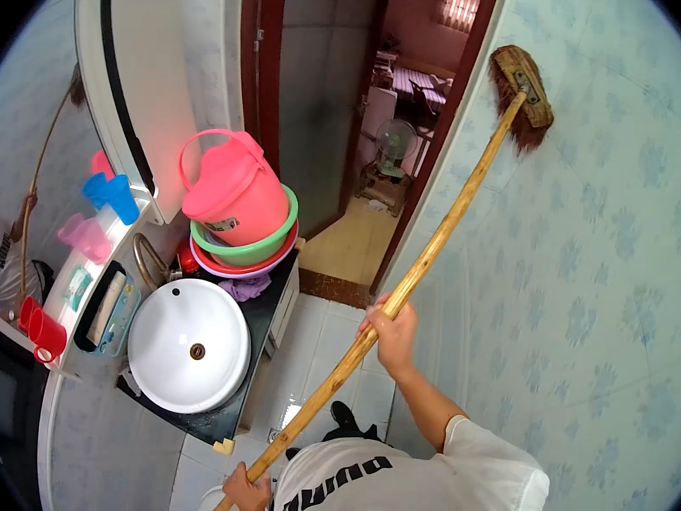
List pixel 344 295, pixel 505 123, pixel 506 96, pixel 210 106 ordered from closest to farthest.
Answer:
1. pixel 505 123
2. pixel 506 96
3. pixel 210 106
4. pixel 344 295

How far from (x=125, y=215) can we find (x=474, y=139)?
1.042 m

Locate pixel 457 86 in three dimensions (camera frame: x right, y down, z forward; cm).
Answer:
(38.1, -56.9, 67.5)

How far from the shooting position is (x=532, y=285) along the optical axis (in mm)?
539

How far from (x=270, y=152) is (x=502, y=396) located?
50.45 inches

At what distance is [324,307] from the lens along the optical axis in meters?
1.762

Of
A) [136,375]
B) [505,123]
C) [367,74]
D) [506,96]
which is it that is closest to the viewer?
[505,123]

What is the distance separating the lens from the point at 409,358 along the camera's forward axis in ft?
1.229

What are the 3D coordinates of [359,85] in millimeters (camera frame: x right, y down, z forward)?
(96, -919, 1195)

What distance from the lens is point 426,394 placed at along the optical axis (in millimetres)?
369

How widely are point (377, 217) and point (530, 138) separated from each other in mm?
1512

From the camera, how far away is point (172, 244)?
33.42 inches

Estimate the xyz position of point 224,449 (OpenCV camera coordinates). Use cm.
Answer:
(-34.5, 55.6, 54.9)

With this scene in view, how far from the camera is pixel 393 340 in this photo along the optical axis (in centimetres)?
35.9

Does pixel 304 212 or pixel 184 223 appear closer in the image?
pixel 184 223

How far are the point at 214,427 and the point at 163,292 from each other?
49.8cm

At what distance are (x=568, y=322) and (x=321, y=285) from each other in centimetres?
153.6

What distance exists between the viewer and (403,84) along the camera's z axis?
337.0 centimetres

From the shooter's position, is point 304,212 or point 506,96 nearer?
point 506,96

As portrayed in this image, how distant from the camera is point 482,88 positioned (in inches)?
21.94

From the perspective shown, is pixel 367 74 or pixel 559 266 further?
pixel 367 74

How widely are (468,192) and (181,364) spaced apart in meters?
0.987

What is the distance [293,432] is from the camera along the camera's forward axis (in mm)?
366
